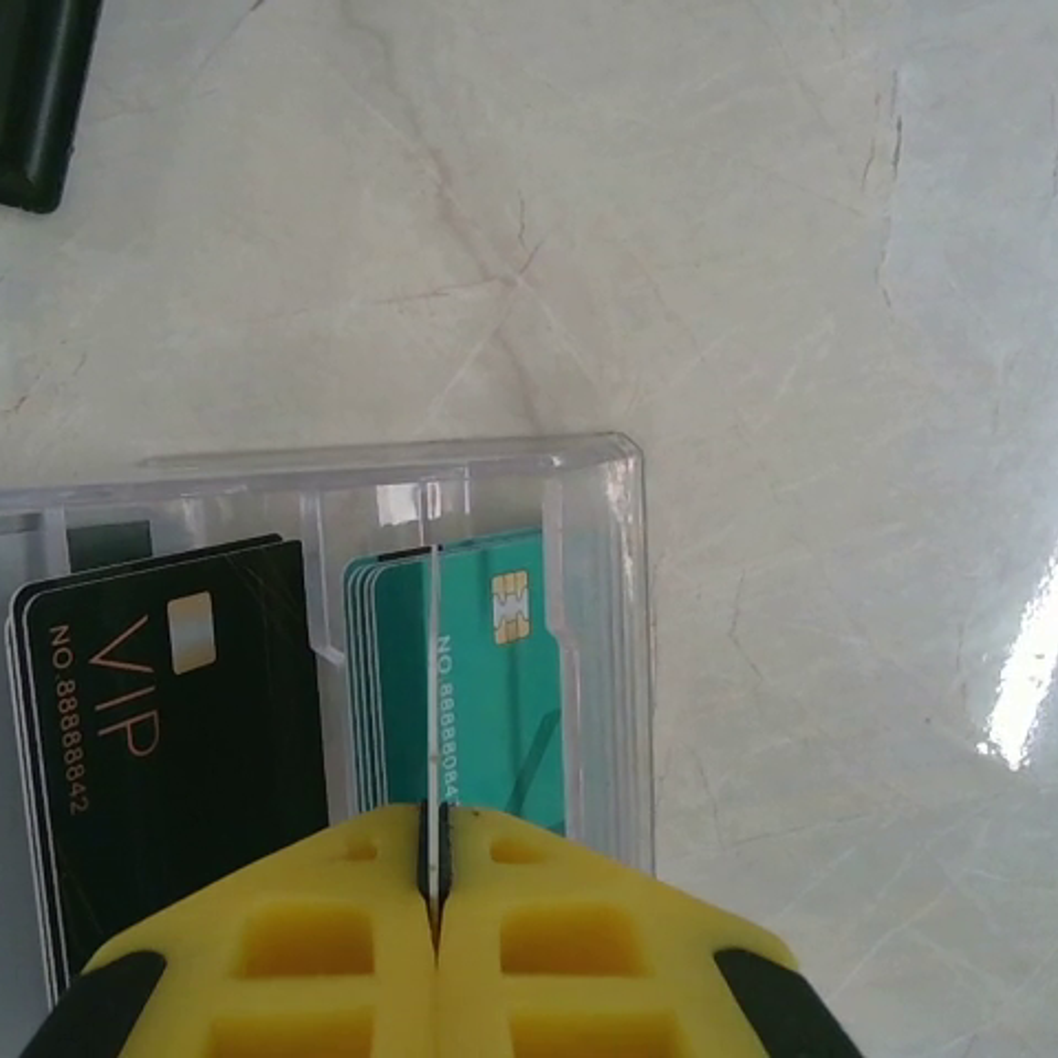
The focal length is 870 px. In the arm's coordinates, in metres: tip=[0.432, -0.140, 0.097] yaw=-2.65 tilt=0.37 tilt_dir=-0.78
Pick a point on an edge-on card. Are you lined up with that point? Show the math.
Edge-on card: at (435, 662)
Spot straight below the gripper: (465, 746)
Offset right in the picture ≈ -0.004 m
Offset up in the picture ≈ 0.014 m
Picture right, in the arm's axes = (cos(yaw), sin(yaw)) = (cos(-2.65), sin(-2.65)) = (-0.882, -0.472)
Picture up, in the arm's axes = (-sin(yaw), cos(yaw)) = (0.472, -0.882)
Move = offset right × picture right + offset up × picture up = -0.004 × (-0.882, -0.472) + 0.014 × (0.472, -0.882) = (0.010, -0.010) m
Goal = tip + move = (0.432, -0.140) + (0.010, -0.010) = (0.442, -0.150) m
Distance to move = √(0.010² + (-0.010)²) = 0.014 m
Lined up (within 0.02 m)? 0.014 < 0.02, so yes
